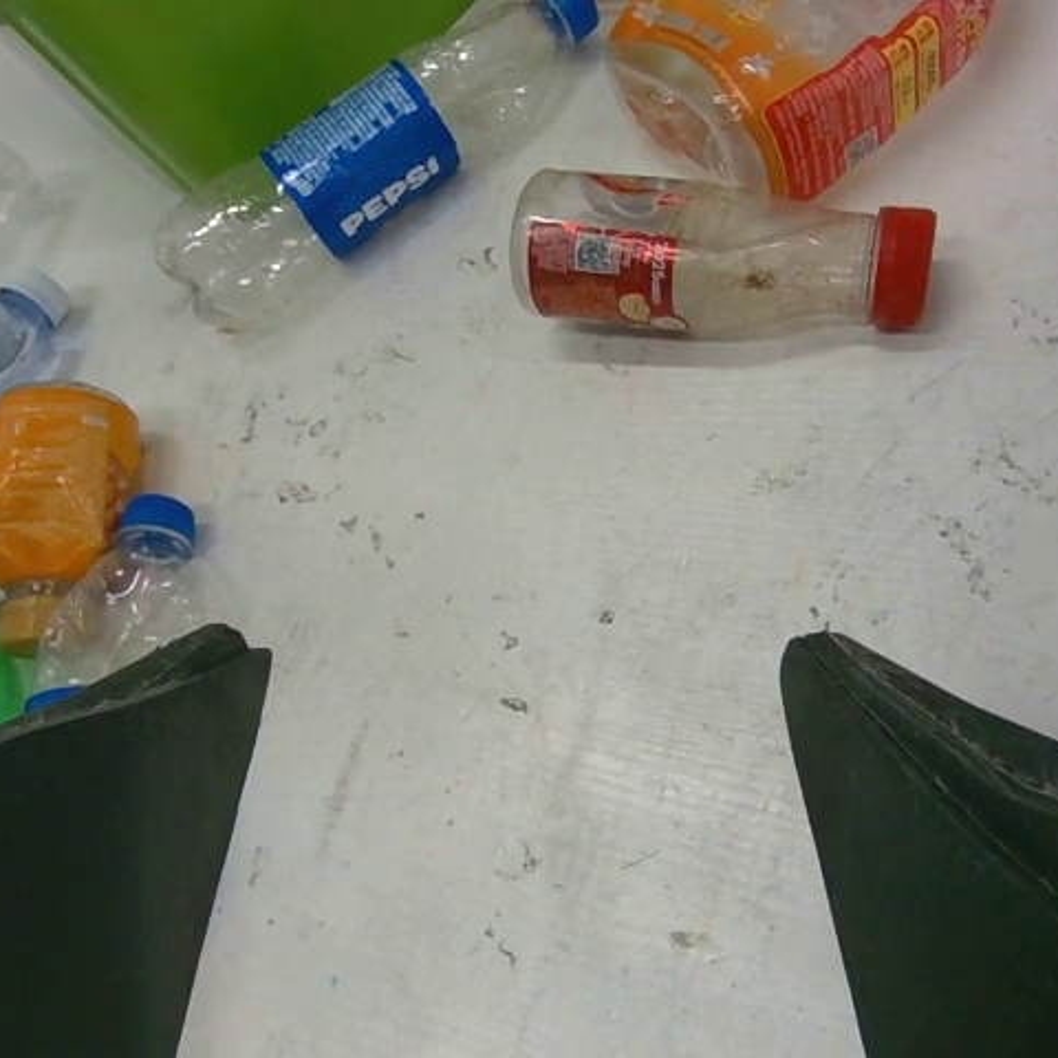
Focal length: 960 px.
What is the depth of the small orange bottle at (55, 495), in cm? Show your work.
Actual size ≈ 12.0 cm
Edges: (26, 655), (76, 384)
Size in pixels = √((76 − 26)² + (655 − 384)²) = 276 px
Depth = focal length × actual size ÷ size in pixels = 960 × 12.0 ÷ 276 = 41.7 cm
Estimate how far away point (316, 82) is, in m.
0.483
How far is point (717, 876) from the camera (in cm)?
29.2
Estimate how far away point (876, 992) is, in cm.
11.2
